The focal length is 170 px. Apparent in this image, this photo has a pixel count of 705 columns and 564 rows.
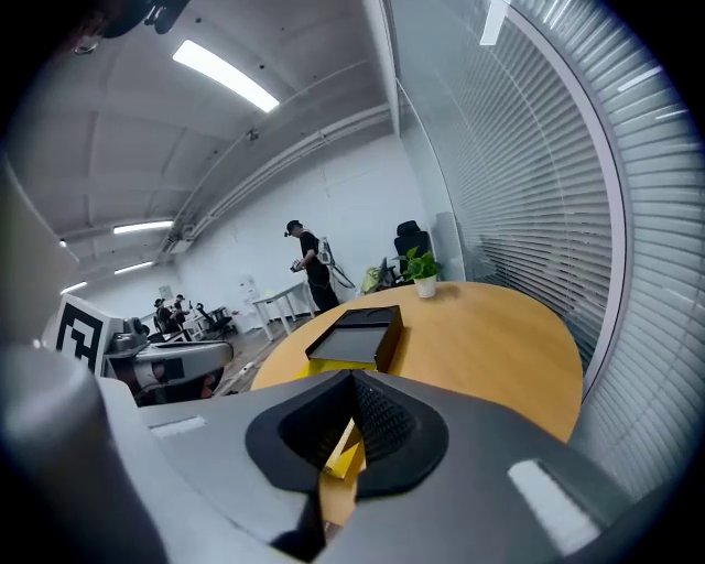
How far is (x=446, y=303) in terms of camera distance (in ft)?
1.961

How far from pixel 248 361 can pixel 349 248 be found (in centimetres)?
236.5

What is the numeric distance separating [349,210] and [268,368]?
8.371ft

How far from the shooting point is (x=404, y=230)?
2.259m

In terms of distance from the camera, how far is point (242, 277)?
352.5cm

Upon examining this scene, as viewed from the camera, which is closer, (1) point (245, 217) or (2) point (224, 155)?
(2) point (224, 155)

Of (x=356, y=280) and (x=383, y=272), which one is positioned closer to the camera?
(x=383, y=272)

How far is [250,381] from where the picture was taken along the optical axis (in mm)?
1567

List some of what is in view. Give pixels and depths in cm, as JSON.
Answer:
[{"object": "box", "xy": [355, 340], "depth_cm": 43.3}]

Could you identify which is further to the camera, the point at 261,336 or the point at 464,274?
the point at 261,336

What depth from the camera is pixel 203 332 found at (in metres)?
3.766

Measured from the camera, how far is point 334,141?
2.323m

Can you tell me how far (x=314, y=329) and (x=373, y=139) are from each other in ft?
9.598

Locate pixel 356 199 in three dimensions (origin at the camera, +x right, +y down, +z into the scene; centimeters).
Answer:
(6.0, -134.8, 249.6)

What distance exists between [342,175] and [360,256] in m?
1.382

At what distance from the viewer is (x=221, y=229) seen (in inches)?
134.02

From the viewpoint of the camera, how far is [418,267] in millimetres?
715

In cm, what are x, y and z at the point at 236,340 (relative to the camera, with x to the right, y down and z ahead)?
(-254.5, 124.5, 311.5)
